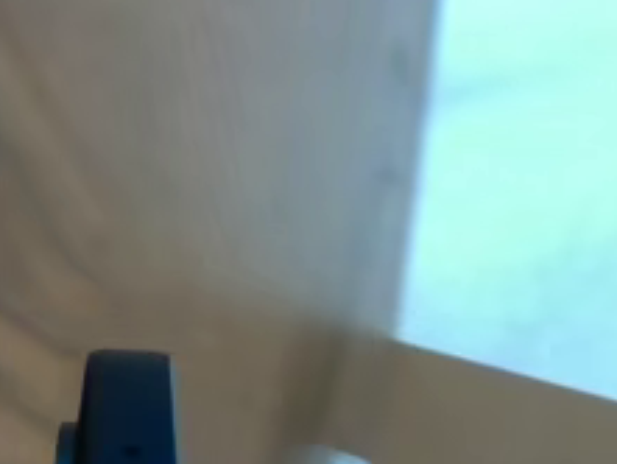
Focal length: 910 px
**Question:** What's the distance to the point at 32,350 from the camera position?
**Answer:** It's roughly 4.9 inches from the lens.

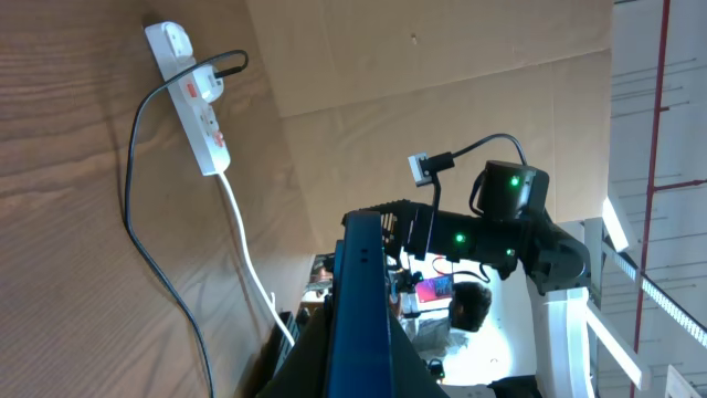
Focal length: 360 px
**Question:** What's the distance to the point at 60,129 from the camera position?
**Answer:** It's roughly 12.3 inches from the lens.

